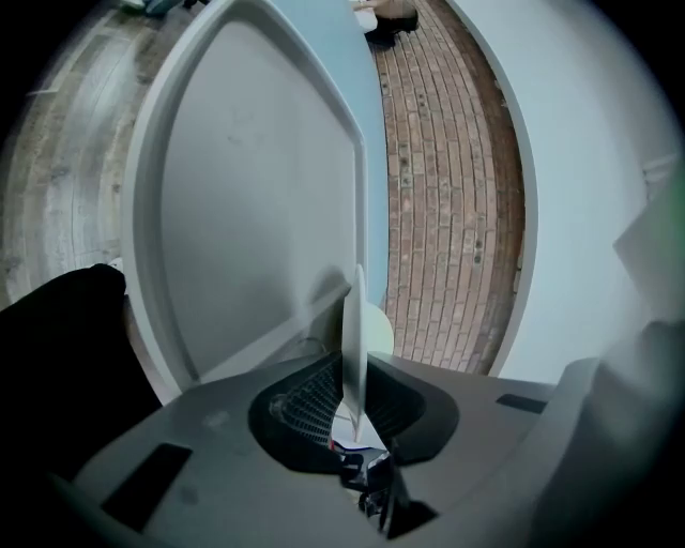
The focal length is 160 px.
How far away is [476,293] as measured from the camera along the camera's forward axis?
0.685 metres

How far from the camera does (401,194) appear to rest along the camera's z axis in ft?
2.347

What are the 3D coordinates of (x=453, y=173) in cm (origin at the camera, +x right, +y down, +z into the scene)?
(51.3, -47.1, 61.3)

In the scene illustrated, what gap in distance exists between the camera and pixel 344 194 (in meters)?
0.180

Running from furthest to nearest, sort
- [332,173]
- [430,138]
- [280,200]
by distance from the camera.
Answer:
1. [430,138]
2. [332,173]
3. [280,200]

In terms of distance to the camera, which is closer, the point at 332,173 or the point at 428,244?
the point at 332,173

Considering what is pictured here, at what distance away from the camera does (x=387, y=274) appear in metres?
0.824

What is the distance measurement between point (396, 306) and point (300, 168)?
84.4 centimetres

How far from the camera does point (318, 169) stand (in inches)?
4.74

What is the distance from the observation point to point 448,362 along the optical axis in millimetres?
798

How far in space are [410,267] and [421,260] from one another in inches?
2.43

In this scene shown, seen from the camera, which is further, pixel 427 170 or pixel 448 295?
pixel 448 295

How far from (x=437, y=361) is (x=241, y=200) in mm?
1118

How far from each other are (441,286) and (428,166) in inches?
23.39

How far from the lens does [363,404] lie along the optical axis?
0.083m

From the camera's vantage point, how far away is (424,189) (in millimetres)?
676

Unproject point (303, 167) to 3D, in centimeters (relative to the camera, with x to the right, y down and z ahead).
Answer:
(-3.0, -7.6, 10.2)
